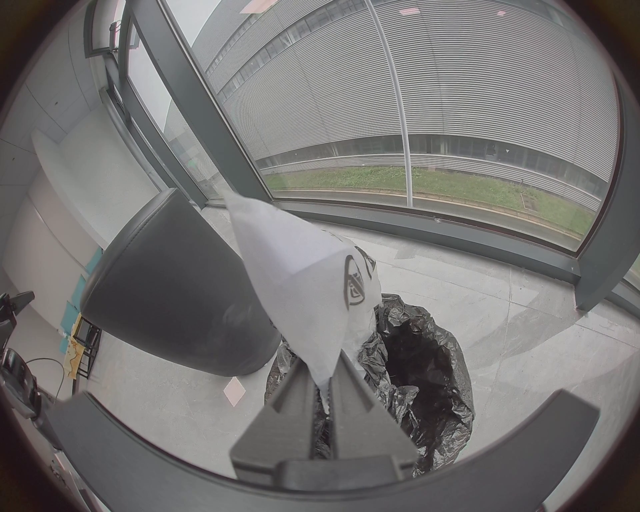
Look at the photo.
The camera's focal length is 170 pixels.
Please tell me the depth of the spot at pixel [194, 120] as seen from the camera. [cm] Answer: 55.3 centimeters
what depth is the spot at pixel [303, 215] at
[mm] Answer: 820 millimeters
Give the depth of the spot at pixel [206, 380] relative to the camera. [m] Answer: 0.428 meters
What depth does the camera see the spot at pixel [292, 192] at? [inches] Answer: 33.5 inches
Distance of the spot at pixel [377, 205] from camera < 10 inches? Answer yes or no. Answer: no
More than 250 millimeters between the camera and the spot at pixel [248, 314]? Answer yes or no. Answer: yes
